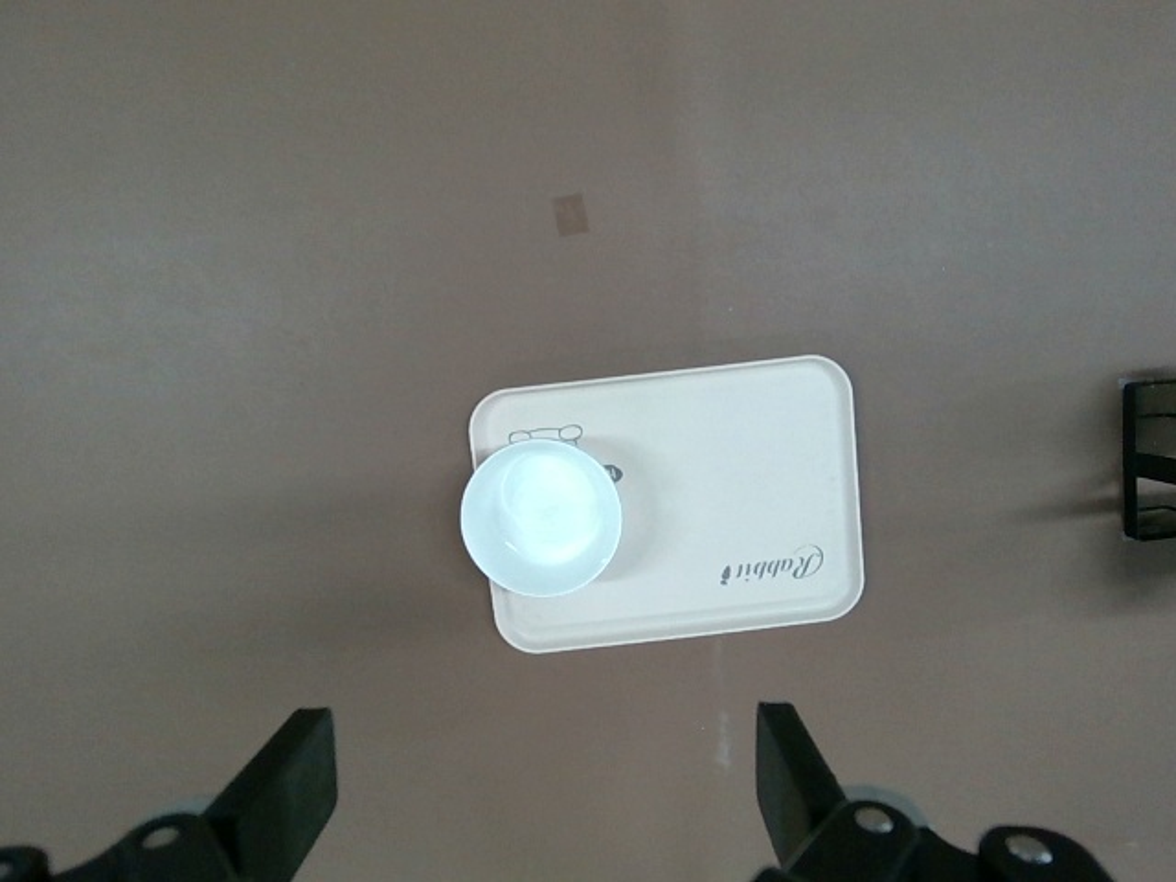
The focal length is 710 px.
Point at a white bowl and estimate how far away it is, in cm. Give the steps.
Position in the image: (541, 504)
Endpoints: (462, 518), (621, 518)
Size in pixels = 621 − 462 = 159 px
Real size ≈ 11.9 cm
Depth = focal length × real size / size in pixels = 710 × 11.9 / 159 = 53.1 cm
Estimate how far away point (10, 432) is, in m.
0.57
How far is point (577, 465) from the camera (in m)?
0.55
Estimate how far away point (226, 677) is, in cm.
60.0
